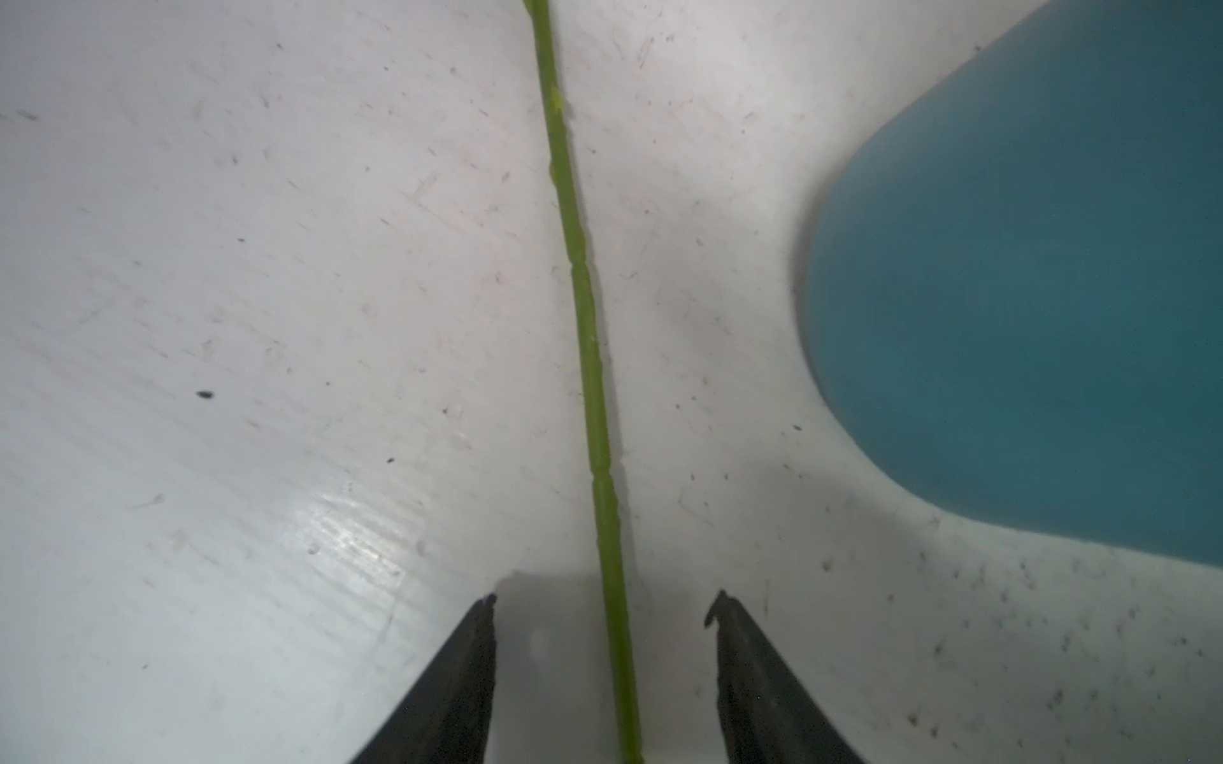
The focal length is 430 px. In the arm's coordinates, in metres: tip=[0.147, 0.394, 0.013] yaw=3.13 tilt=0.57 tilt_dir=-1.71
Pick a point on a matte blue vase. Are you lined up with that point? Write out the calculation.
Matte blue vase: pixel (1013, 298)
Spot straight below the gripper: (603, 608)
Gap right in the picture ≈ 0.055 m
Gap up in the picture ≈ 0.058 m
Picture right, in the arm's axes = (cos(yaw), sin(yaw)) = (cos(3.13), sin(3.13)) = (-1.000, 0.012)
Picture up, in the arm's axes = (-sin(yaw), cos(yaw)) = (-0.012, -1.000)
Move = gap right × picture right + gap up × picture up = 0.055 × (-1.000, 0.012) + 0.058 × (-0.012, -1.000) = (-0.056, -0.057) m
Goal = tip + move = (0.147, 0.394) + (-0.056, -0.057) = (0.091, 0.337) m
Length of the move = √((-0.056)² + (-0.057)²) = 0.080 m
Lined up (within 0.02 m)? 0.080 ≥ 0.02, so no
